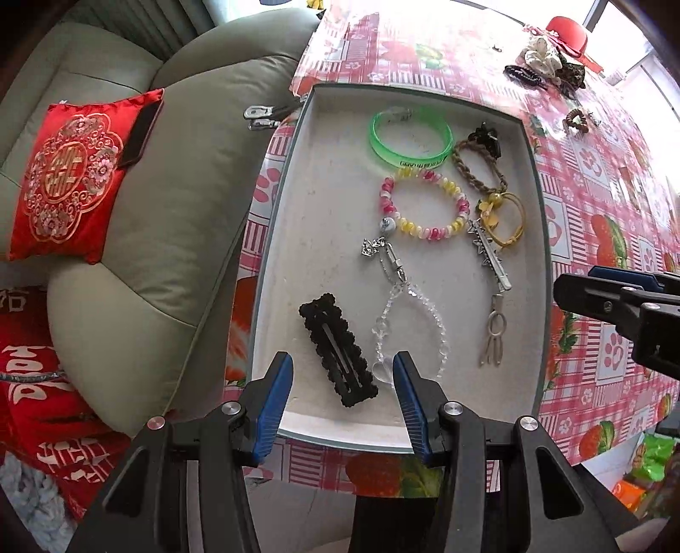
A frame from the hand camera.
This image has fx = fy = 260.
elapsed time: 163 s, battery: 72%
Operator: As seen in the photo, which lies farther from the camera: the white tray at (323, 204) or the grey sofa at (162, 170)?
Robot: The grey sofa is farther.
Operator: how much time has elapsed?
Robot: 163 s
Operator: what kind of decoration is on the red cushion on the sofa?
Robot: ornate floral embroidery
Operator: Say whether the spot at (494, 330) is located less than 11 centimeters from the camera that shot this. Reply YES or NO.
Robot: NO
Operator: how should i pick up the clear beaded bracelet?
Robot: grip it gently and lift slowly so the strand doesn't snap or snag on anything.
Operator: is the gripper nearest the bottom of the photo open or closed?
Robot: it's open, with a clear gap between its two blue-padded fingers.
